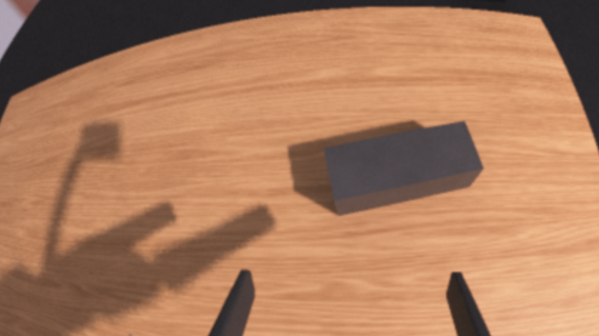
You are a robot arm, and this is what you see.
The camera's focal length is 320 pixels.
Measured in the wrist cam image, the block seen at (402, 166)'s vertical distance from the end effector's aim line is 0.4 cm up.
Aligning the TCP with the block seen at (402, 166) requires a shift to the right.
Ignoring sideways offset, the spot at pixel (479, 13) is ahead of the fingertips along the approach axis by 28.6 cm.
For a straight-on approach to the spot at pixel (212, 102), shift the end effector 13.6 cm to the left and 3.2 cm up.
